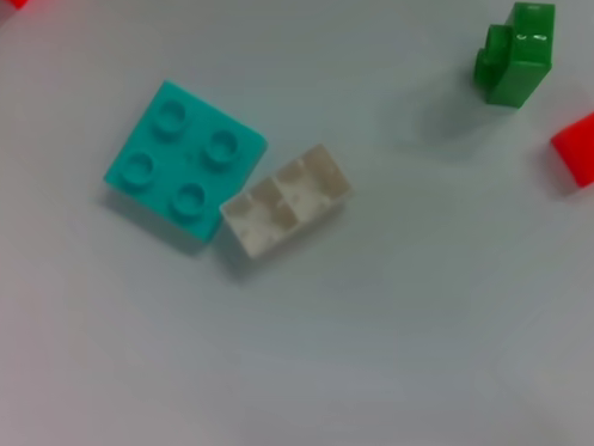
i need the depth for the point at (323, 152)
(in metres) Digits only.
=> 0.182
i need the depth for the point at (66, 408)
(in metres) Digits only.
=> 0.191
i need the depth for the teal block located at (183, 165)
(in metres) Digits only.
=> 0.187
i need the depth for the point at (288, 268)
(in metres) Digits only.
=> 0.191
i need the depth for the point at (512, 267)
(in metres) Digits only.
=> 0.188
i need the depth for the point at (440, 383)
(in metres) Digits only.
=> 0.186
